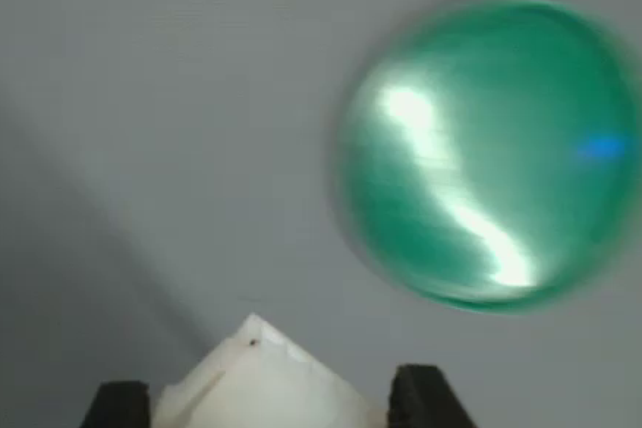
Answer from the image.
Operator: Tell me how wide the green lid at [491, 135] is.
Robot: 9.0 cm
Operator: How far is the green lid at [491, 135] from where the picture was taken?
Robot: 25.7 cm
